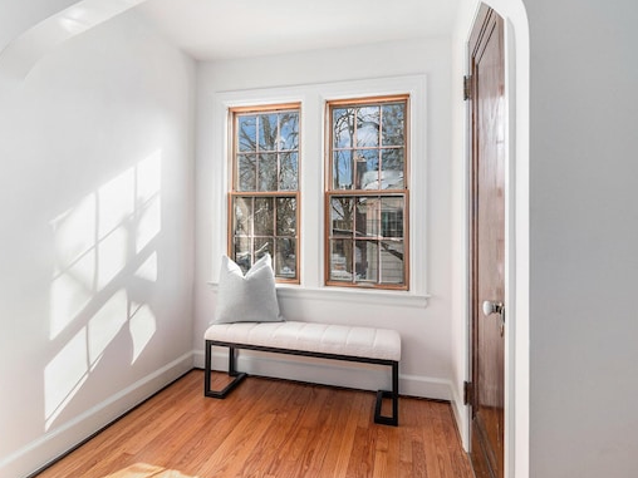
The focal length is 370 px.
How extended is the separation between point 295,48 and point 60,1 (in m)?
1.85

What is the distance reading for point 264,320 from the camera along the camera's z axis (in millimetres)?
2846

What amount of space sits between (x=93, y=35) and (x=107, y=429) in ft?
7.79

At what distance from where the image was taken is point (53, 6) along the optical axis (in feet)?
4.63

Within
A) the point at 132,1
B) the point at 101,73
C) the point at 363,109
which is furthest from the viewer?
the point at 363,109

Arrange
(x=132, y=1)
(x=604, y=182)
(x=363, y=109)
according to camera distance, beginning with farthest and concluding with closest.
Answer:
(x=363, y=109) > (x=132, y=1) > (x=604, y=182)

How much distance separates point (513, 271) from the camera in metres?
1.15

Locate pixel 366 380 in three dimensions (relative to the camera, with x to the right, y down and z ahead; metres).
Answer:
(0.35, 1.08, 2.89)

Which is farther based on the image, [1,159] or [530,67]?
[1,159]

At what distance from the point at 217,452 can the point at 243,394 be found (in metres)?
0.72

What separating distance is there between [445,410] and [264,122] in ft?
8.61

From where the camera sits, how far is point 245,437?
218cm

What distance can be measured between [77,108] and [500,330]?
2.37 meters

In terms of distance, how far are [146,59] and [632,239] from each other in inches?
112

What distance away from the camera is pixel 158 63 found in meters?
2.68

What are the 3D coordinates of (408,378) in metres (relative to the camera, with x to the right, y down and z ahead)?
(0.66, 1.04, 2.85)

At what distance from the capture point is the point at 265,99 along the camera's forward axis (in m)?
3.05

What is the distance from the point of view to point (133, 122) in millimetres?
2443

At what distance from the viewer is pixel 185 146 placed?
9.98 ft

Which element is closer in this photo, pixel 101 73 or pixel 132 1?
pixel 132 1

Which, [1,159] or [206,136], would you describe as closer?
[1,159]

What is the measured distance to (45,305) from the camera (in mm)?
1815

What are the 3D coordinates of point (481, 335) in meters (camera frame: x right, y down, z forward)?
(0.77, 0.46, 1.86)
